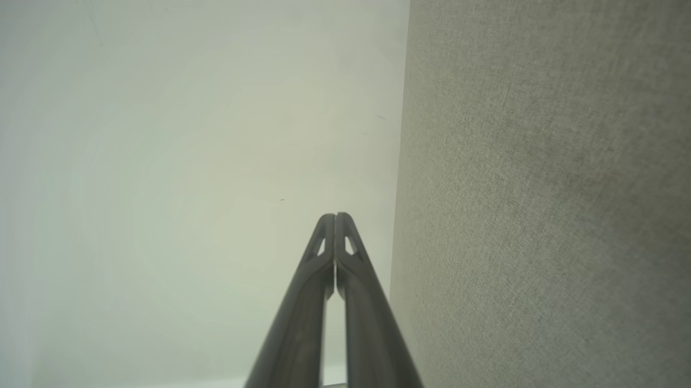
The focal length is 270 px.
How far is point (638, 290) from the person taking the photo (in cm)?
10.6

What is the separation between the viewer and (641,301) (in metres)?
0.105
